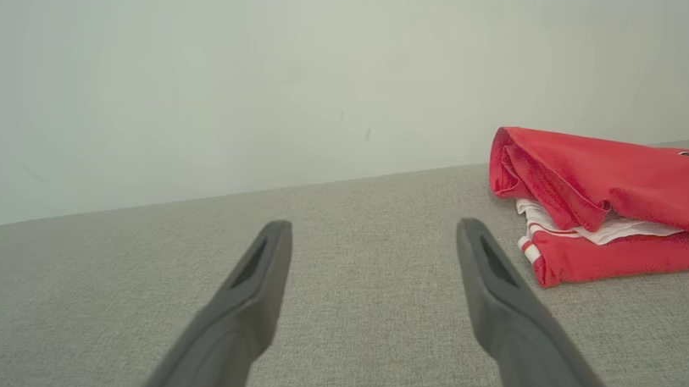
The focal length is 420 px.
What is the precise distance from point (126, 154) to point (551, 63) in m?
0.633

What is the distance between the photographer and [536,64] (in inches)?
20.54

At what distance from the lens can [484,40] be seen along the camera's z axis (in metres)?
0.520

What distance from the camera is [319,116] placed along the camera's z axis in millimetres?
602

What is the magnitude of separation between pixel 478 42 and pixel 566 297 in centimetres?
38.8

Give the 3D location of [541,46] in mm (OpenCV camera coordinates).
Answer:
(255, -191, 511)

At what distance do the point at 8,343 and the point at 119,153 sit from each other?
16.50 inches

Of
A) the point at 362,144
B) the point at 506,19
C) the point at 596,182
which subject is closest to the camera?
the point at 596,182

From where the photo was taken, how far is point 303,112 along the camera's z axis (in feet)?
1.975

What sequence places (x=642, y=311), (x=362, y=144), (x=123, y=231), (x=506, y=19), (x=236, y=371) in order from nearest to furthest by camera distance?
(x=236, y=371) → (x=642, y=311) → (x=123, y=231) → (x=506, y=19) → (x=362, y=144)

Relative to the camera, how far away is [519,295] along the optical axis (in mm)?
80

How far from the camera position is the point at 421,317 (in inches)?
9.74

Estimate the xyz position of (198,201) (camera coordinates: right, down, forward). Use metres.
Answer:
(-0.163, 0.008, 0.492)

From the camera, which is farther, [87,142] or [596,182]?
[87,142]

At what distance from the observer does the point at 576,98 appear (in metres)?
0.532

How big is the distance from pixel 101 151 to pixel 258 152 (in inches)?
9.89

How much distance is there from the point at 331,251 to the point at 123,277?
17.2cm

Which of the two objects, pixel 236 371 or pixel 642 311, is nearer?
pixel 236 371

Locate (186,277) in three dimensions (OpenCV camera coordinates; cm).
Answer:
(-12.0, 6.4, 33.5)

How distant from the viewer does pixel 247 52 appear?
1.895ft

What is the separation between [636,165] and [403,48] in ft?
1.103

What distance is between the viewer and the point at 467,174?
0.417m

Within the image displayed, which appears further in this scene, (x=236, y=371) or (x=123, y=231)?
(x=123, y=231)
